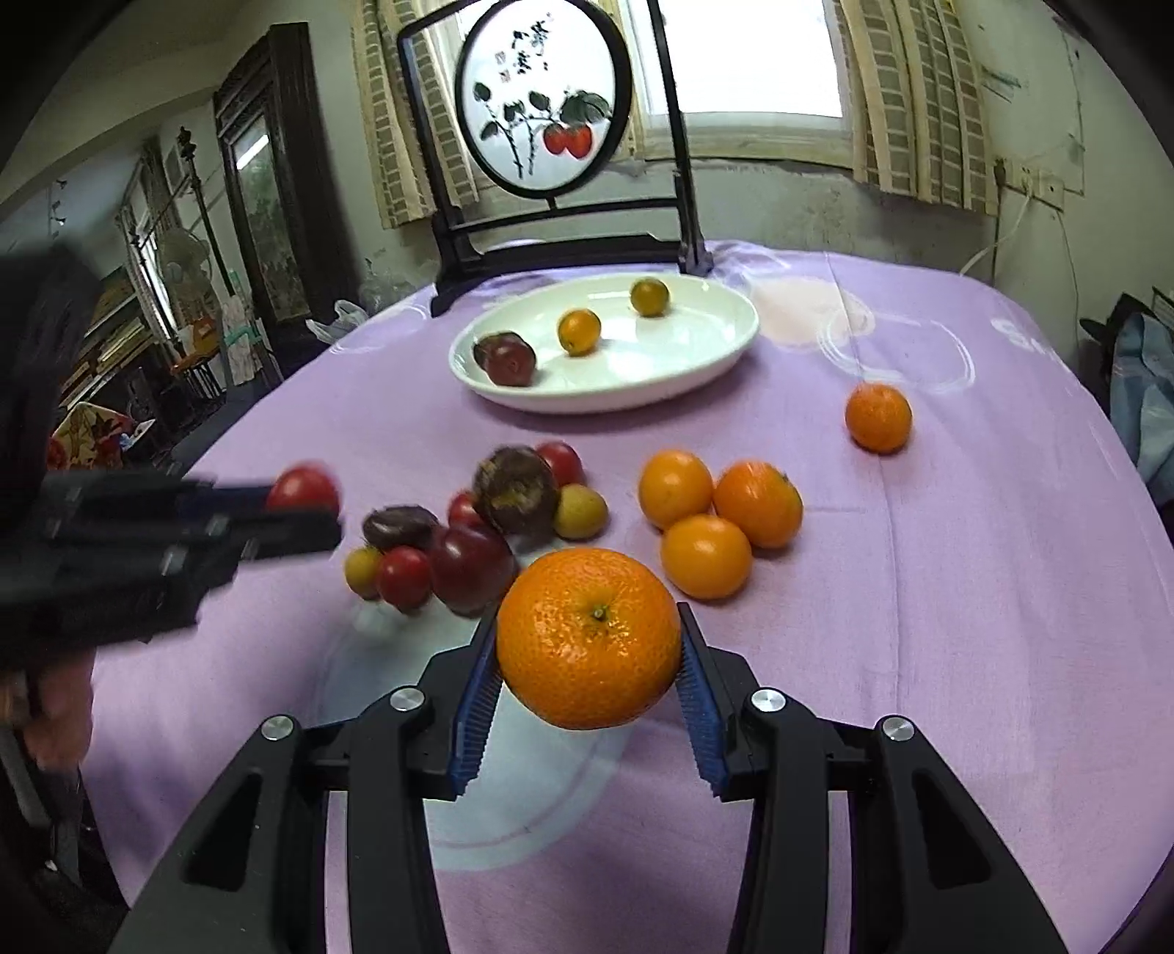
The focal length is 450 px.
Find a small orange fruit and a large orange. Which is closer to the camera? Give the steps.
Small orange fruit: at (706, 558), depth ≈ 17.5 cm
Large orange: at (878, 415), depth ≈ 21.9 cm
Compare the depths: 17.5 < 21.9
Closer: small orange fruit
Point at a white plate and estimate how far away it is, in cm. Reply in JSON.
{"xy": [642, 362], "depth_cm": 33.7}
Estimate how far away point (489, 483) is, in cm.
20.0
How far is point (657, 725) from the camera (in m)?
0.15
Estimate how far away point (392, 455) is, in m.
0.31
